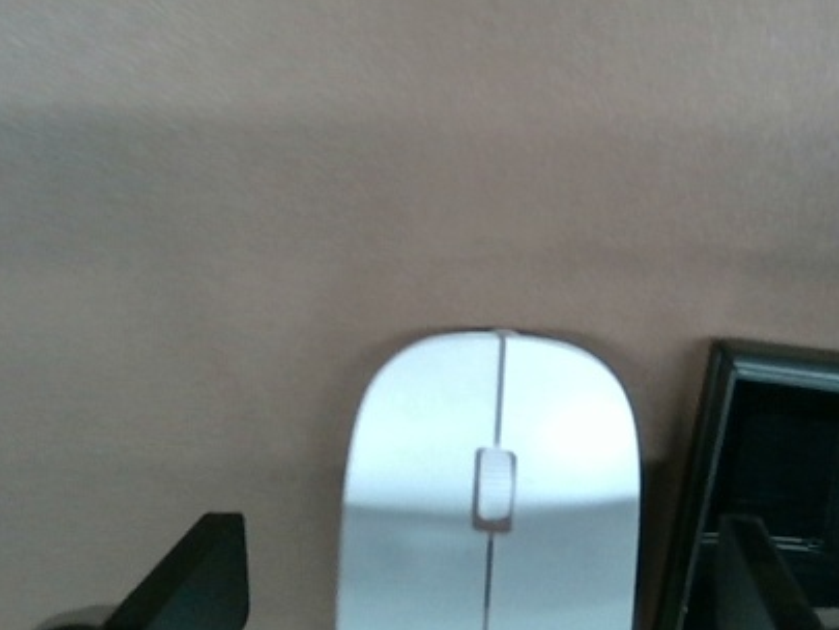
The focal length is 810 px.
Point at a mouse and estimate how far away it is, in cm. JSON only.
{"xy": [492, 488], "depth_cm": 15.0}
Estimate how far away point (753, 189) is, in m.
0.160
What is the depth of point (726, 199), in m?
0.160
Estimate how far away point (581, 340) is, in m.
0.164
